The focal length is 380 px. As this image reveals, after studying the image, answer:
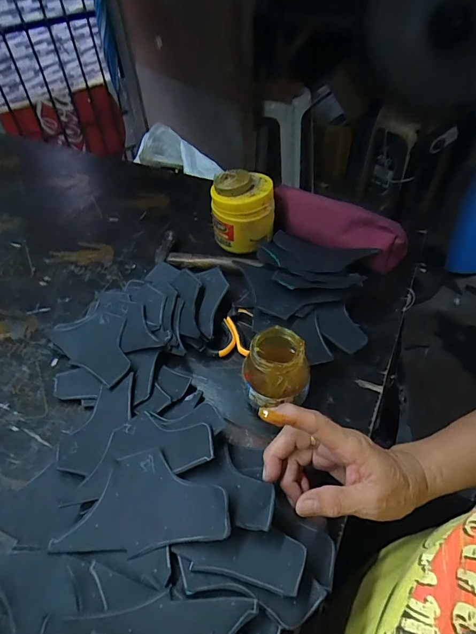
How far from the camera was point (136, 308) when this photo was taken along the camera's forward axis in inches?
19.91

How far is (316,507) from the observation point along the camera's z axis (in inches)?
11.59

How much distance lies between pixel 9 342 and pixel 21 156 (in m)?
0.578

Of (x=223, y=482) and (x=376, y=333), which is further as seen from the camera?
(x=376, y=333)

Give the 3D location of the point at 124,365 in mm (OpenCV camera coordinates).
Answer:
(-133, 58, 449)

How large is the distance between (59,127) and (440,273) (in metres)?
1.958

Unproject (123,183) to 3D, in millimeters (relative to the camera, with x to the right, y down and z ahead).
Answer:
(-235, -276, 785)

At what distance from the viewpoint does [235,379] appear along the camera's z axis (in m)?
0.454

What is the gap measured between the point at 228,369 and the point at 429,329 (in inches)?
45.25

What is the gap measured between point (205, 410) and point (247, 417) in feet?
0.211

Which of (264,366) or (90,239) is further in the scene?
(90,239)

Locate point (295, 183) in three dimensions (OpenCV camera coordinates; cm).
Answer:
(34.6, -80.7, 230.0)

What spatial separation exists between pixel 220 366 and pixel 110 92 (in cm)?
231.3

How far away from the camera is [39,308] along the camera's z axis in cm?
55.3

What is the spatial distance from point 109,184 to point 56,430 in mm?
537

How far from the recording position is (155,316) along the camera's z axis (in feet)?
1.614

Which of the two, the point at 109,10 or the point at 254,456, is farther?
the point at 109,10

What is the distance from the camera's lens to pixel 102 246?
2.089ft

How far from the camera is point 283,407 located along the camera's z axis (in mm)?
300

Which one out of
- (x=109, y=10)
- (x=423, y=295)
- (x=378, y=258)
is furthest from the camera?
(x=109, y=10)

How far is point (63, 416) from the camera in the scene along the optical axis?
0.435 meters

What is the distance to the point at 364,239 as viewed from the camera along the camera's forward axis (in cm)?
54.1

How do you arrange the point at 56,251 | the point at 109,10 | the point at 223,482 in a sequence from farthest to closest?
the point at 109,10 > the point at 56,251 > the point at 223,482
